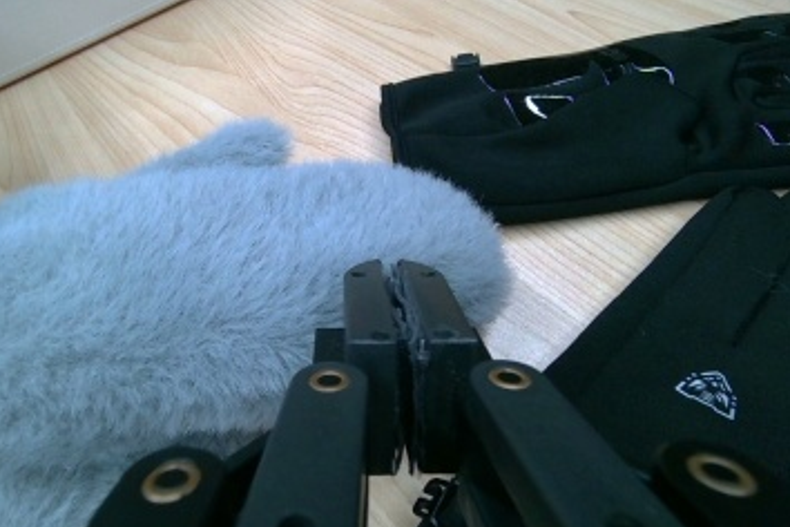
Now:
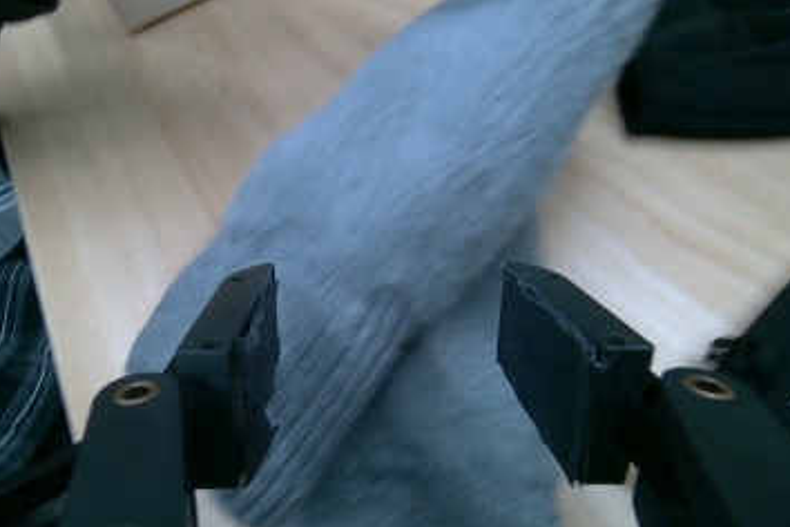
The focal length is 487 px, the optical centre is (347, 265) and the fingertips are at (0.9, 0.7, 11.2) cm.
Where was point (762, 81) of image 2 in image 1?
[511, 167]
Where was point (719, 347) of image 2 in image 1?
[430, 491]
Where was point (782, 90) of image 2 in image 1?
[530, 176]
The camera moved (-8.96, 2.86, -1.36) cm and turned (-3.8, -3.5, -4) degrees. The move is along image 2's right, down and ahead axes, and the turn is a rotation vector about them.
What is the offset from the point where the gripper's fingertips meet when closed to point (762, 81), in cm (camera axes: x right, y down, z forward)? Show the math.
Match in image 1: (511, 167)
Lens distortion: small
Corrected for the turn = (511, 167) rotated by (3.8, 3.5, 4) degrees = (556, 143)
Shift in x = 556 − 762 = -206 px
Pixels from centre = 556 − 347 = 209 px
Depth = (focal length × move right − pixels from centre × move ahead) ÷ shift = (487 × (-8.96) − 209 × (-1.36)) ÷ (-206) = (-4363.52 − (-284.24)) ÷ (-206) = -4079.28 ÷ (-206) = 19.8 cm
Right of the camera ≈ 17.0 cm
Down from the camera ≈ -7.6 cm
Offset = (right, down, depth) − fingertips = (17.0, -7.6, 19.8) − (0.9, 0.7, 11.2) = (16.1, -8.3, 8.6) cm
Between the fingers? no
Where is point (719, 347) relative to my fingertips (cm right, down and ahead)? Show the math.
Match in image 1: (430, 491)
Lens distortion: small
Corrected for the turn = (430, 491) rotated by (3.8, 3.5, 4) degrees = (443, 461)
Shift in x = 443 − 719 = -276 px
Pixels from centre = 443 − 347 = 96 px
Depth = (focal length × move right − pixels from centre × move ahead) ÷ shift = (487 × (-8.96) − 96 × (-1.36)) ÷ (-276) = (-4363.52 − (-130.56)) ÷ (-276) = -4232.96 ÷ (-276) = 15.3 cm
Right of the camera = (x − centre x) × depth ÷ focal length = (719 − 347) × 15.3 ÷ 487 = 11.7 cm
Down from the camera = (y − centre y) × depth ÷ focal length = (347 − 265) × 15.3 ÷ 487 = 2.6 cm
Offset = (right, down, depth) − fingertips = (11.7, 2.6, 15.3) − (0.9, 0.7, 11.2) = (10.8, 1.9, 4.1) cm
Between the fingers? no
